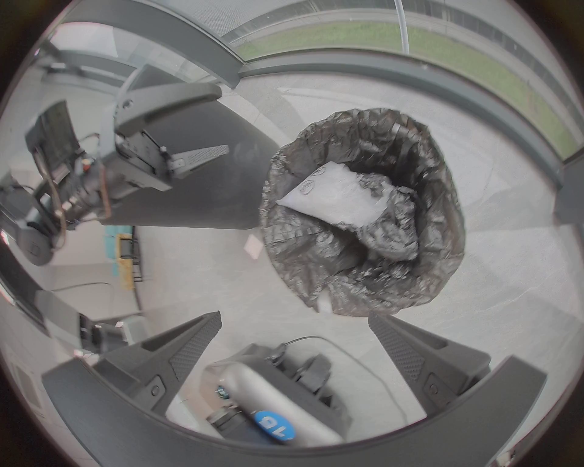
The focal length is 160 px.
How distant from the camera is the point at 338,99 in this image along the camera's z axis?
0.495 meters

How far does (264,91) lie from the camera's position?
0.710 meters
